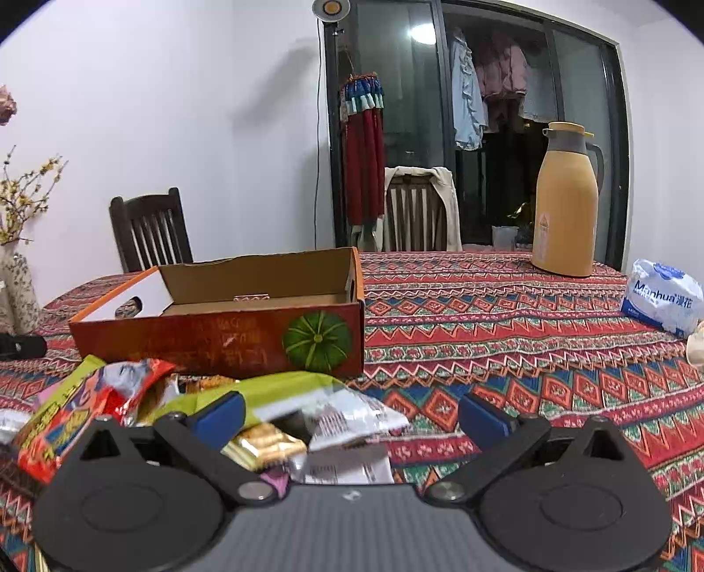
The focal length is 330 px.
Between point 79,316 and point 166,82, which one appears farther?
point 166,82

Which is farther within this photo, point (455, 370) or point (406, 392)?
point (455, 370)

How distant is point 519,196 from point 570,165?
3.36m

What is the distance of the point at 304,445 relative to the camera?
0.17 meters

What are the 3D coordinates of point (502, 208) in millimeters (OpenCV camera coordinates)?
(1692, -1245, 3300)

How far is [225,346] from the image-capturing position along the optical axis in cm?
27.1

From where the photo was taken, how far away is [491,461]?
0.07m

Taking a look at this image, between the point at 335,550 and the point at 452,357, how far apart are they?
28.9 cm

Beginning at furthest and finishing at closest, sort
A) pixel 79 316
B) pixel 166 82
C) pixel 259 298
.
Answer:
1. pixel 166 82
2. pixel 259 298
3. pixel 79 316

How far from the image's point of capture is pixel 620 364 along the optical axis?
0.26 meters

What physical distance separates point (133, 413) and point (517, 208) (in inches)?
156.58

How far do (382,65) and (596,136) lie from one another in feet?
5.47

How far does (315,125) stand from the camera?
1.71 m

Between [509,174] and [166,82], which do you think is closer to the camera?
[166,82]

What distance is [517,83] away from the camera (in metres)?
1.88

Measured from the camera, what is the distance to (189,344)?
0.27m

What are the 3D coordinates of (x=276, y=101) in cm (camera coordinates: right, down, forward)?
(-45.8, -130.2, 162.3)

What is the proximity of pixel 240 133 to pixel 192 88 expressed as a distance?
0.54m

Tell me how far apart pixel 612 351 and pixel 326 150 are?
1.88m

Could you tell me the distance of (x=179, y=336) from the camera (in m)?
0.27

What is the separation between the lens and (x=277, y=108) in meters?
1.64

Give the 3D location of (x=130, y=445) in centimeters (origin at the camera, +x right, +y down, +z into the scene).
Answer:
(-5.5, 3.2, 6.3)

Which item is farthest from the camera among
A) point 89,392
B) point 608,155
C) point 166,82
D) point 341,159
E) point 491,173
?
point 491,173
